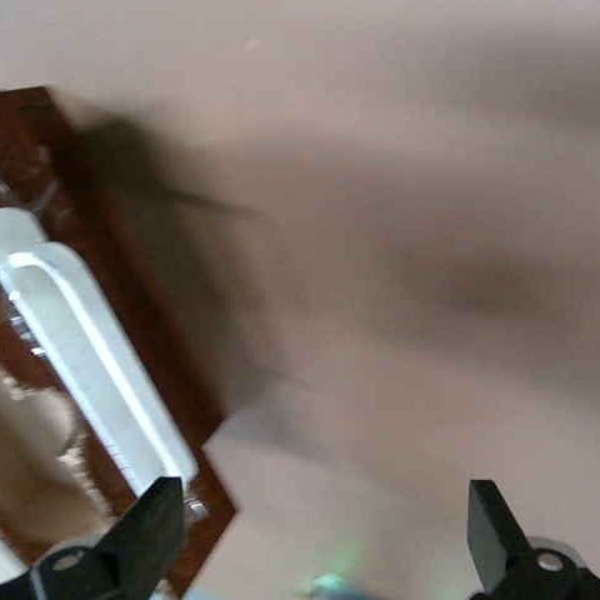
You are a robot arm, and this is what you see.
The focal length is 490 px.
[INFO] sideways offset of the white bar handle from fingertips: 13.9 centimetres left
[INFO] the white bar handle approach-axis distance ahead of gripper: 11.5 centimetres
